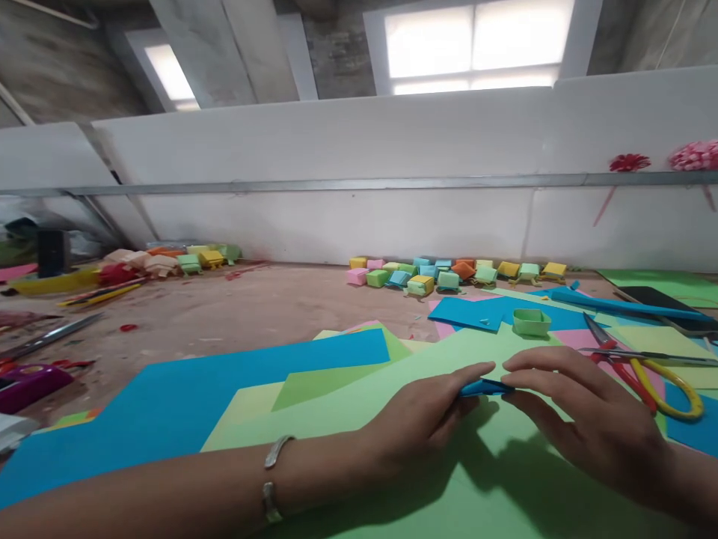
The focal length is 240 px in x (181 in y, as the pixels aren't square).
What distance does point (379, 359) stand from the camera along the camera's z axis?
1.068 feet

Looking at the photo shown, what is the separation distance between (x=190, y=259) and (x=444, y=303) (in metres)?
0.714

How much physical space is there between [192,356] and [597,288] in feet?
2.424

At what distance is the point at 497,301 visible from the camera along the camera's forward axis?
40.8 centimetres

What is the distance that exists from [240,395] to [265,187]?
1.993 feet

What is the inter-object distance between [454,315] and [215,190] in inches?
28.98

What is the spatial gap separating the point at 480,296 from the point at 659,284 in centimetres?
39.0

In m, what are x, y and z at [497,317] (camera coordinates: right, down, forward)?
(0.230, 0.109, 0.355)

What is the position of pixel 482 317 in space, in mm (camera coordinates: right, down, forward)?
(206, 109, 361)

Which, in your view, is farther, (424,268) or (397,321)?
(424,268)

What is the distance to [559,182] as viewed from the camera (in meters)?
0.396

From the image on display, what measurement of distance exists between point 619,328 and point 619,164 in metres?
0.419

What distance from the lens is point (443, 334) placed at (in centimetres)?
34.8

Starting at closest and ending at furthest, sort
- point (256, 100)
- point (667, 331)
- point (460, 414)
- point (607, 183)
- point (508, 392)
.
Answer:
point (508, 392) < point (460, 414) < point (667, 331) < point (607, 183) < point (256, 100)

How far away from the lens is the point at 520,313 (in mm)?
322

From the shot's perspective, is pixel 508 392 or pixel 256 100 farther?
pixel 256 100

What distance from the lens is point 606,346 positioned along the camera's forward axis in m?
0.242

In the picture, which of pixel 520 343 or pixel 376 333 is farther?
pixel 376 333

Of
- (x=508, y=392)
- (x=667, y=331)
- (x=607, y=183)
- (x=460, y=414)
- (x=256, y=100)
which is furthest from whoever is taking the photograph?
(x=256, y=100)

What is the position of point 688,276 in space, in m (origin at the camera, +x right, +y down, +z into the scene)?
(0.741, 0.021, 0.361)

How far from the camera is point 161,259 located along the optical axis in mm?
824

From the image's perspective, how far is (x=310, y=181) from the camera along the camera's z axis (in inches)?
25.26

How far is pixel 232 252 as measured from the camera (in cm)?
87.4
